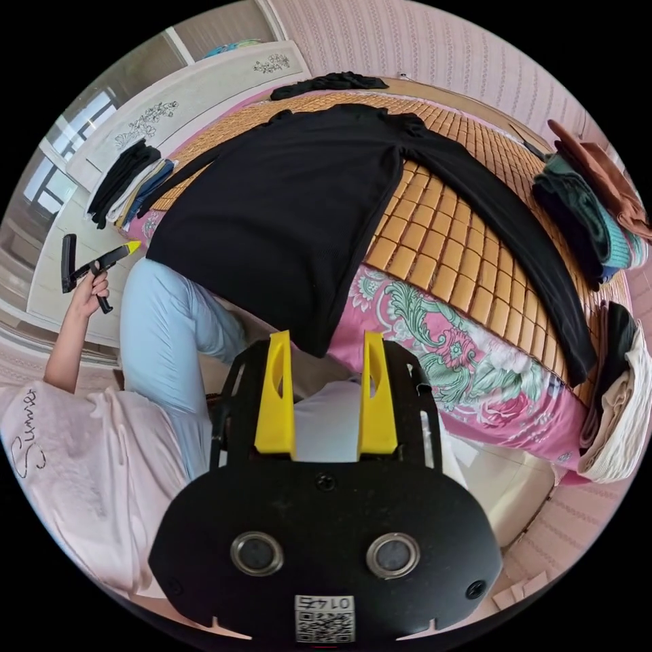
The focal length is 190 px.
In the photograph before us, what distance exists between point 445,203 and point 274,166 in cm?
31.4

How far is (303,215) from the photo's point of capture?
9.37 inches

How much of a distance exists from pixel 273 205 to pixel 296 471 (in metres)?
0.32

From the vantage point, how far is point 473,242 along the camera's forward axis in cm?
19.0

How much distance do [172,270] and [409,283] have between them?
48.5 centimetres

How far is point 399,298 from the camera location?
19.5 centimetres

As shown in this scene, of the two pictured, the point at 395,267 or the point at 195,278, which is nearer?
the point at 395,267

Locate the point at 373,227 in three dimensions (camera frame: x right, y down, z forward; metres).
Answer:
(0.059, -0.129, 0.213)

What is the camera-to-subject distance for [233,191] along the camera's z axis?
0.28 m

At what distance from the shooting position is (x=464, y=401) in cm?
17.6

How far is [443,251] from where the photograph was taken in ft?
0.63

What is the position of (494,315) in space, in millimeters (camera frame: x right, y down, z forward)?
(193, -18, 168)

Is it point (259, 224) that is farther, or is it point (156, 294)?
point (156, 294)

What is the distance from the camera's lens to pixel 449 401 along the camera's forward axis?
18.4cm

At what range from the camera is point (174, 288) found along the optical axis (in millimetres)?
362

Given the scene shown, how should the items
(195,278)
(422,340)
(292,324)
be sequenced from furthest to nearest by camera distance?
(195,278) → (292,324) → (422,340)

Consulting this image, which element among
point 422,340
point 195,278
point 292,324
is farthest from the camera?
point 195,278

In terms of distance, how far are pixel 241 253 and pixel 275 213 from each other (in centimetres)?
7.9

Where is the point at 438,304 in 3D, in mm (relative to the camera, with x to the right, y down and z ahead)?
(122, -29, 185)

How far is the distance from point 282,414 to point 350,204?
0.27m

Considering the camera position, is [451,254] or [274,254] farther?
[274,254]

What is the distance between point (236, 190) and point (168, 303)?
0.968ft

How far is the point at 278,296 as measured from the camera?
0.24 metres
